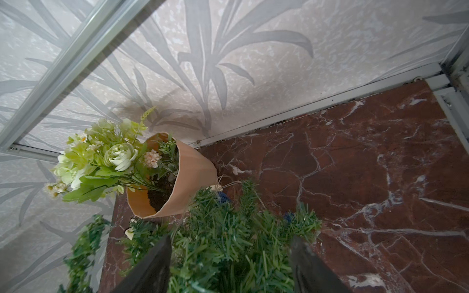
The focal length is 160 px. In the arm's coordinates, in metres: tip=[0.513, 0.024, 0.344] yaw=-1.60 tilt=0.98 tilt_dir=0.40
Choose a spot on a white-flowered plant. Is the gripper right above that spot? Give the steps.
White-flowered plant: pixel (106, 162)
Spot straight below the gripper: (310, 226)
Error right in the picture ≈ -0.295 m
Error up in the picture ≈ 0.103 m
Picture right, in the arm's axes = (cos(yaw), sin(yaw)) = (cos(-1.60), sin(-1.60)) = (-0.029, -1.000)
Picture up, in the arm's axes = (-sin(yaw), cos(yaw)) = (1.000, -0.029)
Move = error right * picture right + error up * picture up = -0.295 * (-0.029, -1.000) + 0.103 * (1.000, -0.029) = (0.112, 0.292) m
New position = tip + move = (0.513, 0.024) + (0.112, 0.292) = (0.625, 0.316) m
Distance to move = sqrt(0.112^2 + 0.292^2) = 0.313 m
Lined up (within 0.02 m)? 0.313 >= 0.02, so no
